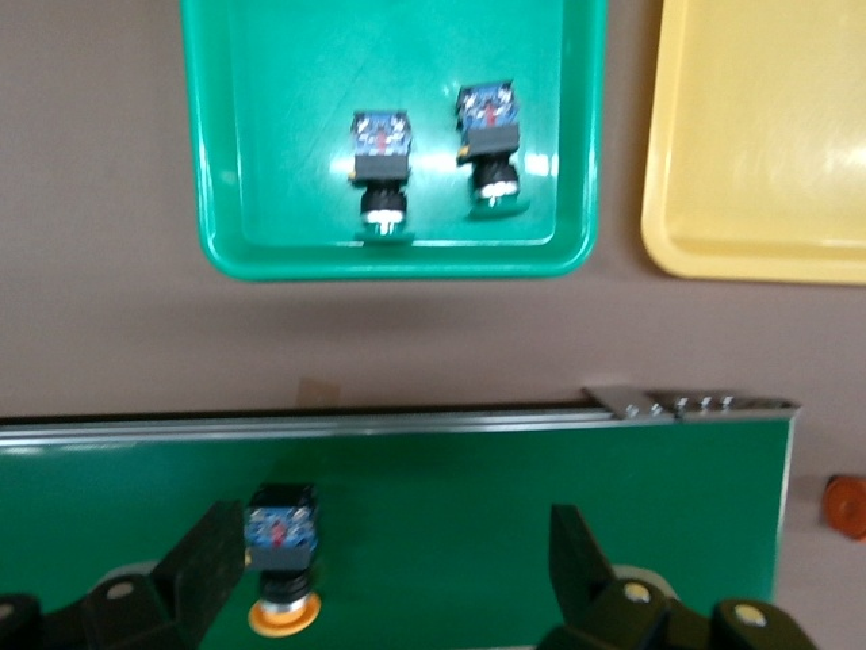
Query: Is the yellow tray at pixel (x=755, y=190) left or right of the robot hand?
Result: right
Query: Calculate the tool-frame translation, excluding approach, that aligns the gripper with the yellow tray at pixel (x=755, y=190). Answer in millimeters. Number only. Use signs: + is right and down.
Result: [233, -131]
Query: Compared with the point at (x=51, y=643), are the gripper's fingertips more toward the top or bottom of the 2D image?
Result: top
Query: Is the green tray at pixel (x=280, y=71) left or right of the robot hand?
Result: left
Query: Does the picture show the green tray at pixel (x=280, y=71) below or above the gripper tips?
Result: above
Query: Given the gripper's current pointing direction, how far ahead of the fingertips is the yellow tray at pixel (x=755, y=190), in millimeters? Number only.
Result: 208
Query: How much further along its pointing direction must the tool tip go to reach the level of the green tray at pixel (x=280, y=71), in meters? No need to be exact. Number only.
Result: 0.19
